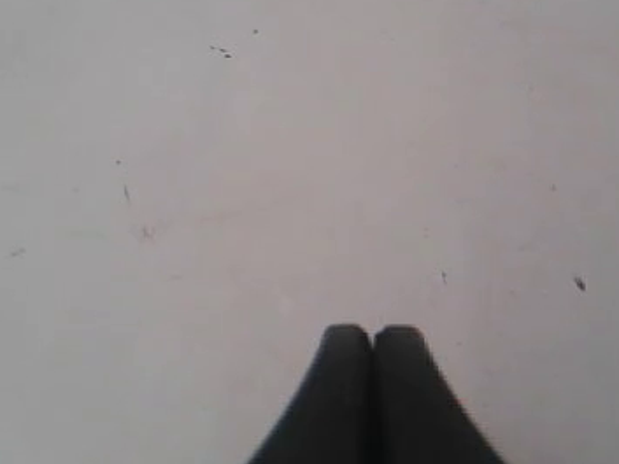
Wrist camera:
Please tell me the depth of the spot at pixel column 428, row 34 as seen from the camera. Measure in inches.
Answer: 12.2 inches.
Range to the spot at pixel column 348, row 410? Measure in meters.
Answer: 0.093 meters.
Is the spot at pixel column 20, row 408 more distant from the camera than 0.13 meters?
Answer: Yes.
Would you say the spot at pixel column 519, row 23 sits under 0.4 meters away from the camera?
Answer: Yes.
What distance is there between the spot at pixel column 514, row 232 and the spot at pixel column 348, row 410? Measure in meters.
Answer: 0.177 meters.
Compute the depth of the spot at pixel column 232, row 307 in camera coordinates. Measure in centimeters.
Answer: 23.8 centimeters.
